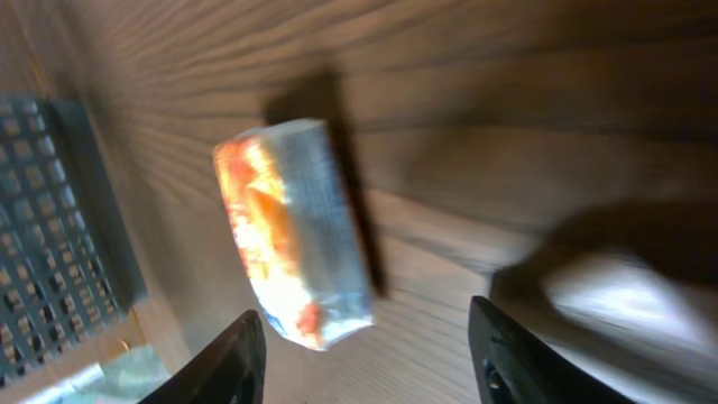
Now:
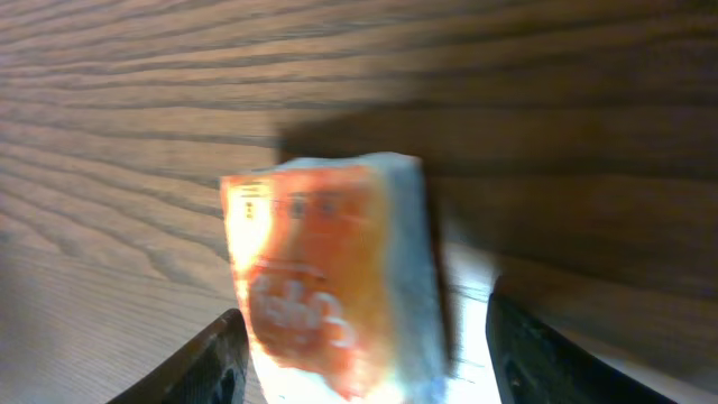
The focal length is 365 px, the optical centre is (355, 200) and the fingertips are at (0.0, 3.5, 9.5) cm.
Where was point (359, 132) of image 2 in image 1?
[303, 102]
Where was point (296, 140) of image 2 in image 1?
[272, 111]
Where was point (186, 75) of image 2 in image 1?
[211, 68]
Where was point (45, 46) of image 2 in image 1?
[147, 56]
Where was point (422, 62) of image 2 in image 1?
[326, 40]
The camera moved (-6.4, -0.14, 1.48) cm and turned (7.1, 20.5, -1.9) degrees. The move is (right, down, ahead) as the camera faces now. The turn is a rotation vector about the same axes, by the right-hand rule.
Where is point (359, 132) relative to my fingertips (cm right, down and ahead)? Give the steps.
In image 1: (303, 102)
Lens distortion: small
Corrected for the turn = (303, 102) rotated by (-7.1, -20.5, 1.9) degrees = (163, 137)
Parallax in x = 163 - 359 = -196 px
Pixels from centre = 163 - 355 = -192 px
Depth = (focal length × move right - pixels from centre × move ahead) / parallax = (365 × (-6.4) - (-192) × 1.48) / (-196) = (-2336 - (-284.16)) / (-196) = -2051.84 / (-196) = 10.5 cm
Right of the camera = (x - centre x) × depth / focal length = (359 - 355) × 10.5 / 365 = 0.1 cm
Down from the camera = (y - centre y) × depth / focal length = (132 - 200) × 10.5 / 365 = -2.0 cm
From the fingertips = (right, down, depth) - fingertips = (0.1, -2.0, 10.5) - (0.0, 3.5, 9.5) = (0.1, -5.5, 1.0) cm
Is that point where the fingertips would close? no
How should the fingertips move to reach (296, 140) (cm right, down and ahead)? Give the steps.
In image 1: (272, 111)
Lens distortion: small
Corrected for the turn = (272, 111) rotated by (-7.1, -20.5, 1.9) degrees = (122, 142)
Parallax in x = 122 - 296 = -174 px
Pixels from centre = 122 - 355 = -233 px
Depth = (focal length × move right - pixels from centre × move ahead) / parallax = (365 × (-6.4) - (-233) × 1.48) / (-174) = (-2336 - (-344.84)) / (-174) = -1991.16 / (-174) = 11.4 cm
Right of the camera = (x - centre x) × depth / focal length = (296 - 355) × 11.4 / 365 = -1.8 cm
Down from the camera = (y - centre y) × depth / focal length = (140 - 200) × 11.4 / 365 = -1.9 cm
From the fingertips = (right, down, depth) - fingertips = (-1.8, -1.9, 11.4) - (0.0, 3.5, 9.5) = (-1.8, -5.4, 1.9) cm
Is that point where the fingertips would close? no
